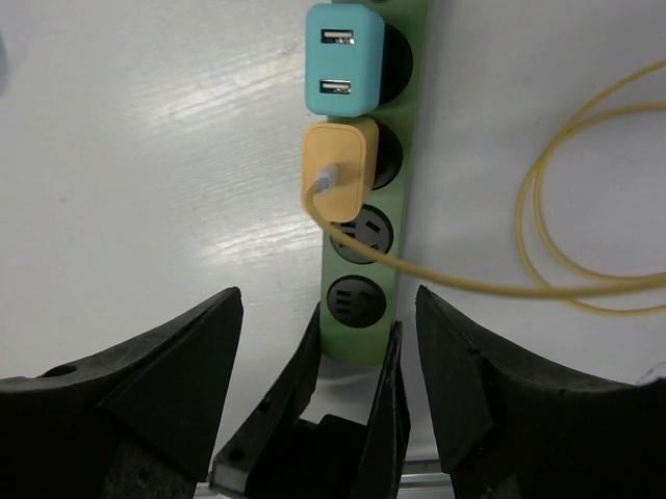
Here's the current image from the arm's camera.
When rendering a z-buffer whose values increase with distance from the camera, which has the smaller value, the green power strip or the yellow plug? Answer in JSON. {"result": "the yellow plug"}
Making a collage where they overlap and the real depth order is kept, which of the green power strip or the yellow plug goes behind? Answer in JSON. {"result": "the green power strip"}
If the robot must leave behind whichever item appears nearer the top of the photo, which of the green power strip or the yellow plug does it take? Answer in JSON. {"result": "the green power strip"}
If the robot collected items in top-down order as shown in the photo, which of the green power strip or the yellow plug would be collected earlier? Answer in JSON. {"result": "the yellow plug"}
